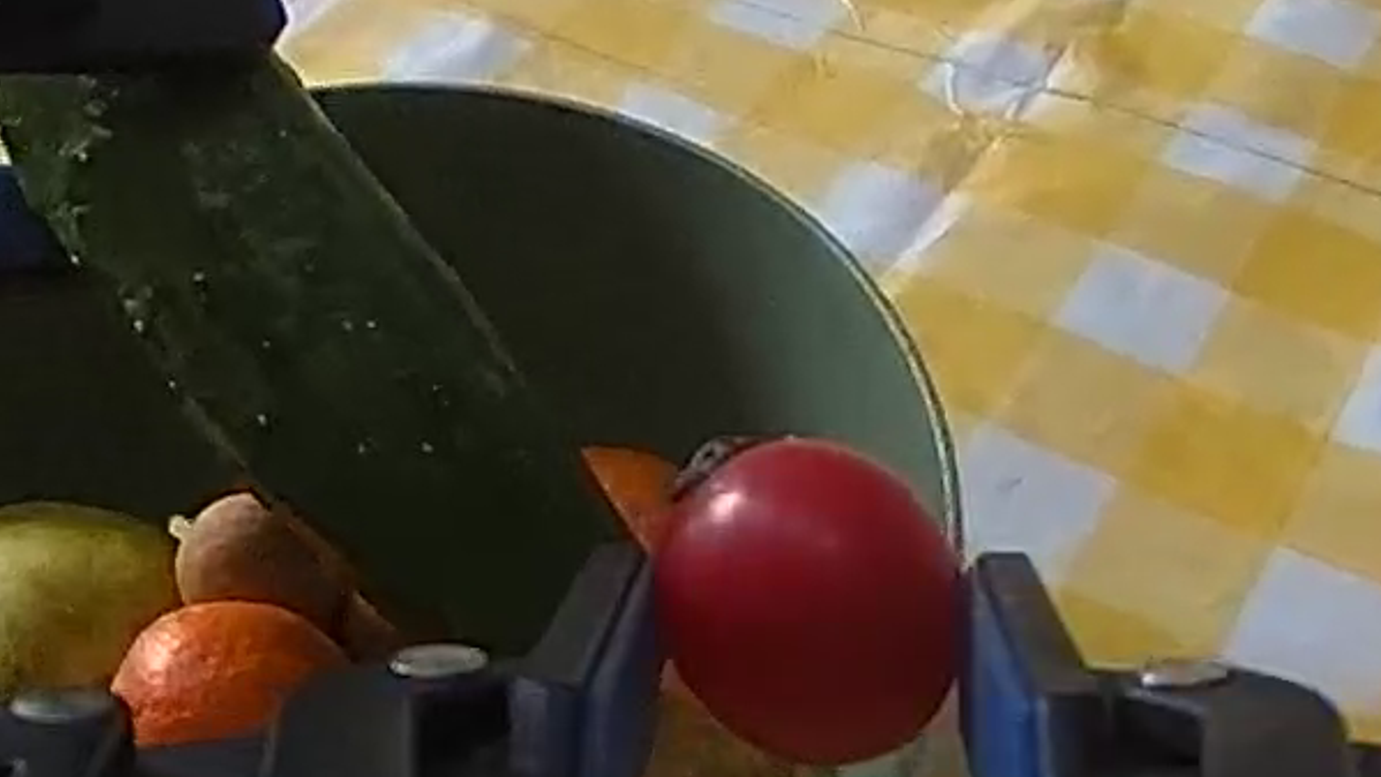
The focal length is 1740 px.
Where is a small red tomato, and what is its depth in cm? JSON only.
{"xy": [808, 582], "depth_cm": 13.2}
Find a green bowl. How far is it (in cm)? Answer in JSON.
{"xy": [667, 289], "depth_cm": 28.5}
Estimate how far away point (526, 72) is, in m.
0.427
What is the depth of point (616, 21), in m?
0.441
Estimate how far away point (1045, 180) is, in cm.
38.4
